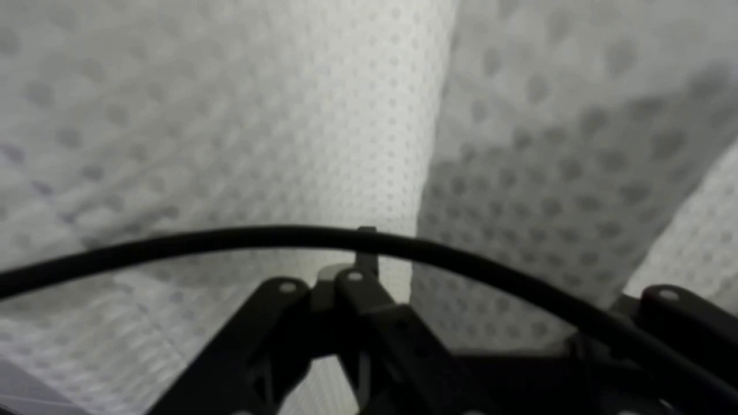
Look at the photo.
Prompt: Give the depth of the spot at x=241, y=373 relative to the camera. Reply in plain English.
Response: The distance from the camera to the spot at x=241, y=373 is 84 mm.

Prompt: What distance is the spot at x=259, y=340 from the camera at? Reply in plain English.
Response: Measured from the camera, the spot at x=259, y=340 is 93 mm away.

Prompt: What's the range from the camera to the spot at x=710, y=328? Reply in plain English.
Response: The distance between the lens and the spot at x=710, y=328 is 102 mm.

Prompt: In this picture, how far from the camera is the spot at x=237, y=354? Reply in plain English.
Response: The distance between the camera and the spot at x=237, y=354 comes out to 89 mm.

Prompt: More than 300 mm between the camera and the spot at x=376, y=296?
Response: nope

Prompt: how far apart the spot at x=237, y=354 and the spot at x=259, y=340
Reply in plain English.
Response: The direct distance between the spot at x=237, y=354 and the spot at x=259, y=340 works out to 6 mm.

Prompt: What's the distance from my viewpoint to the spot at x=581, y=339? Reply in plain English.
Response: The photo places the spot at x=581, y=339 at a depth of 94 mm.

